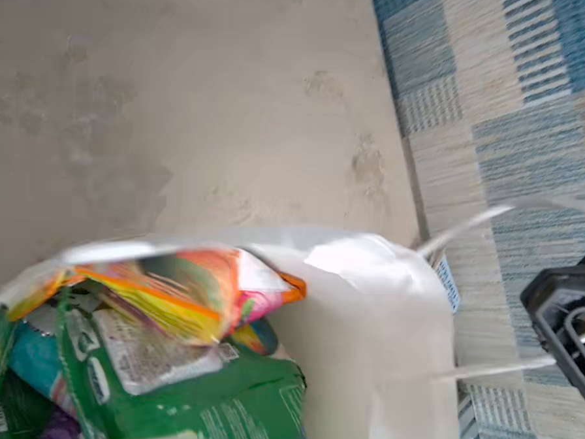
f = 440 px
Can you estimate how far pixel (348, 142) is from pixel (508, 374) in inches? Leave out the unit.
Answer:
18.1
Range to pixel (508, 374) in inches? Leave out the unit.
Answer:
29.5
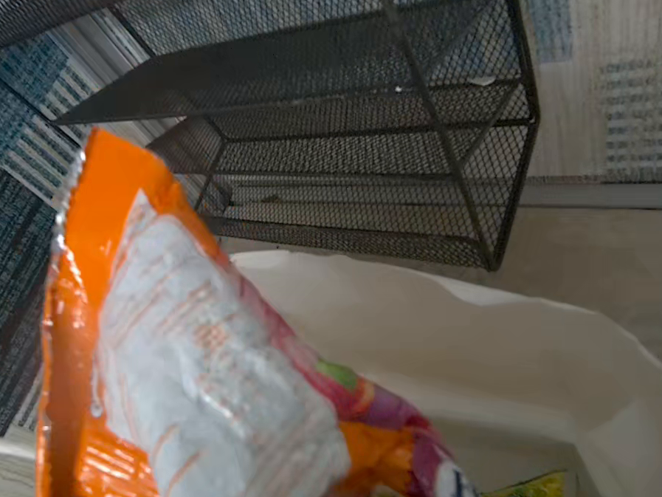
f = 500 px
Can you estimate how far pixel (139, 256) is from pixel (83, 414) in inches? Leave out the unit.
Answer:
1.3
Range to pixel (83, 207) in inches? Leave out the unit.
Answer:
3.5
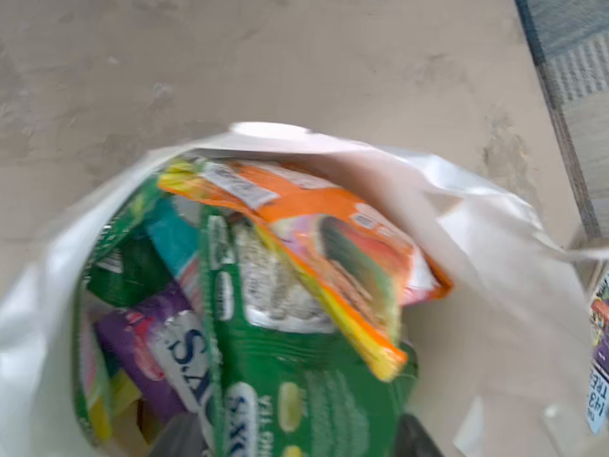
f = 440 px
Can you estimate how far pixel (216, 380) is from pixel (278, 406) in inches? Leave out the unit.
Answer:
1.2
Range to pixel (278, 406) in inches? Leave out the unit.
Answer:
7.7
